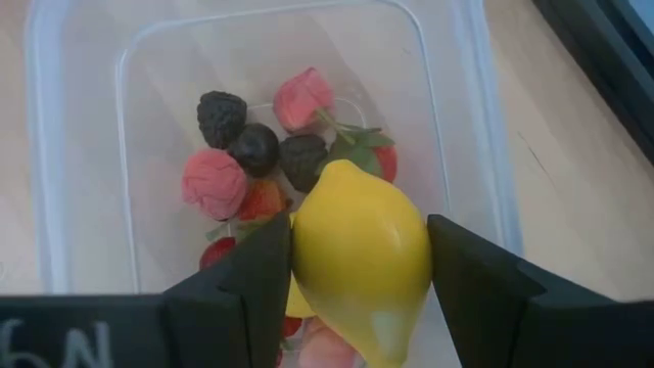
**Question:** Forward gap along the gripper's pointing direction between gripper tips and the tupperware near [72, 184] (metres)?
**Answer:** 0.062 metres.

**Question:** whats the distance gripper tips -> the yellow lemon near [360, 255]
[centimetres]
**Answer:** I estimate 1.9 centimetres.

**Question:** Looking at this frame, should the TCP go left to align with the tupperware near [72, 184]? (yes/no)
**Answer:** Yes

